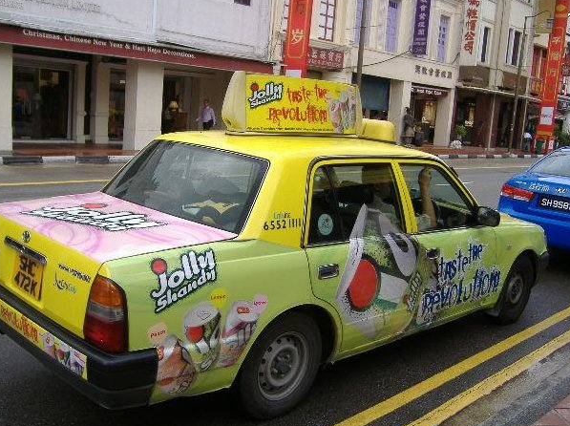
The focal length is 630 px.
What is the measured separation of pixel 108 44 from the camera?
1784 cm

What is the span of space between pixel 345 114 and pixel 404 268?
53.9 inches

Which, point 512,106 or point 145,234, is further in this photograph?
point 512,106

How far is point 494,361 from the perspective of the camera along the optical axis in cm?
472

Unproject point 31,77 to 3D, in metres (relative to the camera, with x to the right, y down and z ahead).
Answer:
(-7.74, -4.13, 19.33)

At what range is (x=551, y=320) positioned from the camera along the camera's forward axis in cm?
580

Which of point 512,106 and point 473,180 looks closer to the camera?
point 473,180

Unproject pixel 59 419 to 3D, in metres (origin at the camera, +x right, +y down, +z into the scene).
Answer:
(-1.22, 1.12, 3.43)

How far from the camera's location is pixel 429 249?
4232mm

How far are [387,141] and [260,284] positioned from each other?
2232 mm

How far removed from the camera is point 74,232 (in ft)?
10.4

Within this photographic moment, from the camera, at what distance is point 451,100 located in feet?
109

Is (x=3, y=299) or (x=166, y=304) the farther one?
(x=3, y=299)

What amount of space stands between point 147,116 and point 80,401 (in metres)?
17.0

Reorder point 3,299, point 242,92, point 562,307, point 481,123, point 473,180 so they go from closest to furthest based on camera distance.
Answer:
point 3,299
point 242,92
point 562,307
point 473,180
point 481,123

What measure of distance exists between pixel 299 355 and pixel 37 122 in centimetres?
1826

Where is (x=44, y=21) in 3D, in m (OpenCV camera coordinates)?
(-6.38, -5.07, 16.74)

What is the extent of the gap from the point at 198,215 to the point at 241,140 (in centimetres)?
72

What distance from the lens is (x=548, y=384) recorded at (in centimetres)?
438

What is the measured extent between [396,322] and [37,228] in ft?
7.40

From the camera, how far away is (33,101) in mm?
19510

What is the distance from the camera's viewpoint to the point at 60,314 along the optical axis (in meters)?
3.01

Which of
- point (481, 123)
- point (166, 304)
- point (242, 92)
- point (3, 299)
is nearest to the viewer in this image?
point (166, 304)
